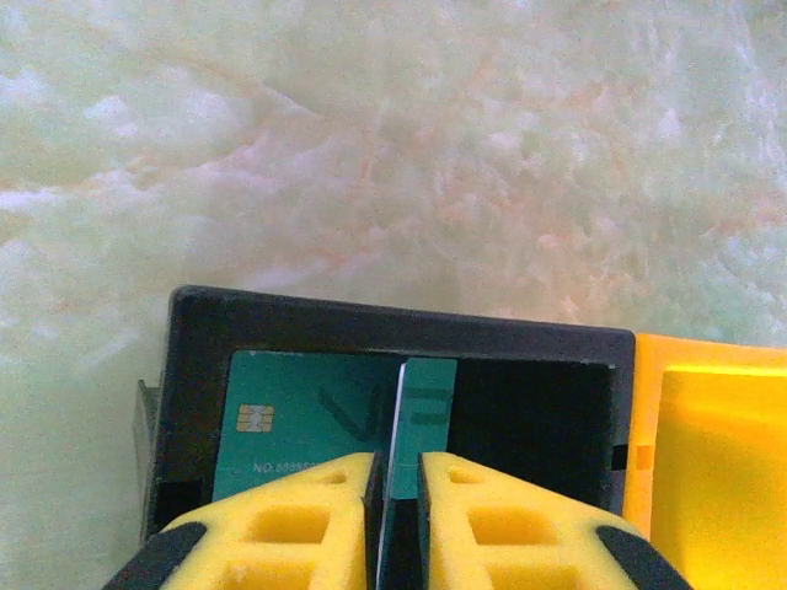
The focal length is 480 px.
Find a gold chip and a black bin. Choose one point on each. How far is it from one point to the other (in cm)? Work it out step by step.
Gold chip: at (252, 418), depth ≈ 14.8 cm
Black bin: at (369, 314), depth ≈ 9.4 cm
Offset across the image ≈ 5.2 cm
Depth offset = 14.8 - 9.4 = 5.4 cm
Total distance = √(offset across the image² + depth offset²) = √(5.2² + 5.4²) = 7.5 cm
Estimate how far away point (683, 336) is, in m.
0.28
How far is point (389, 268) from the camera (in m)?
0.19
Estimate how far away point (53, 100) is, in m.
0.13
